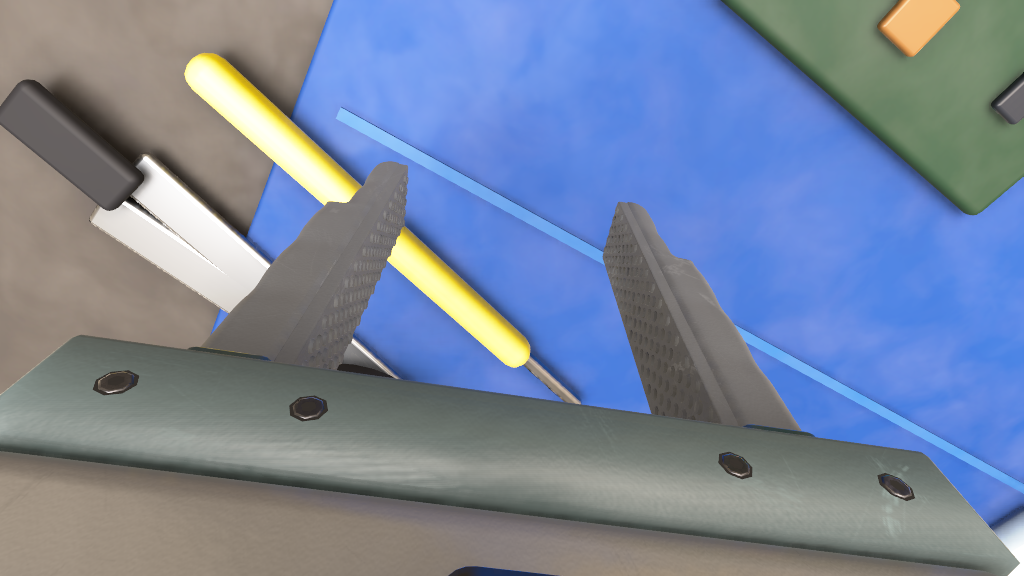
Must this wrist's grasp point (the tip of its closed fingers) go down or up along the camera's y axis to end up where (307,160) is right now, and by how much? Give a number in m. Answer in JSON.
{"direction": "up", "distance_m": 0.030}

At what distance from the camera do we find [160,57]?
0.253m

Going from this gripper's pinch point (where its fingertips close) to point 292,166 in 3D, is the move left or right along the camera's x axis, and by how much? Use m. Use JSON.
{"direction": "left", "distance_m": 0.100}

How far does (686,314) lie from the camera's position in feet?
0.439

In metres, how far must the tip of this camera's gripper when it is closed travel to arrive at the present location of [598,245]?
0.097

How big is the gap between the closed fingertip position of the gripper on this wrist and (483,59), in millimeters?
86

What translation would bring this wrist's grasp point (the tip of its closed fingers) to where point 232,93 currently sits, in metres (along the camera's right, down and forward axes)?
(-0.120, -0.056, 0.030)

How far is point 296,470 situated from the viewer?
63mm

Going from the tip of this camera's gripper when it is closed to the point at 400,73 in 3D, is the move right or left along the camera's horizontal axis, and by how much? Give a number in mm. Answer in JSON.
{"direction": "left", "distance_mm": 50}

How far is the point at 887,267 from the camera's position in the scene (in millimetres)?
296

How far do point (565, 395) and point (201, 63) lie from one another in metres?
0.250

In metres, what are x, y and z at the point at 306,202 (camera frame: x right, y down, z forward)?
(-0.106, -0.044, 0.281)

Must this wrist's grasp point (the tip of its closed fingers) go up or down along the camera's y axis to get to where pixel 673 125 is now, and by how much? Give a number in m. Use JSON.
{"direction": "up", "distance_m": 0.049}

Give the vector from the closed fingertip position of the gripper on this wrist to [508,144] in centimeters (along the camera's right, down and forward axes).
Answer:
(-0.1, -4.1, 5.9)

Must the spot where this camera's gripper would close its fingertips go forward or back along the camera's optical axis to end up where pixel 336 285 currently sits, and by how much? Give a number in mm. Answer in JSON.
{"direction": "back", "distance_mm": 87}

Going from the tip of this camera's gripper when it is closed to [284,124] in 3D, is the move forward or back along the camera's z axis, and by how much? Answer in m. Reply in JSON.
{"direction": "forward", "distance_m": 0.042}

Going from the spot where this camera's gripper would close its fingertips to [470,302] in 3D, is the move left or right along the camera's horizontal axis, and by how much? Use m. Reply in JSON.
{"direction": "left", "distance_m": 0.021}

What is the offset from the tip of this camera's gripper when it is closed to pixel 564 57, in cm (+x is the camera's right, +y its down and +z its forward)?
(2.5, -7.5, 3.9)
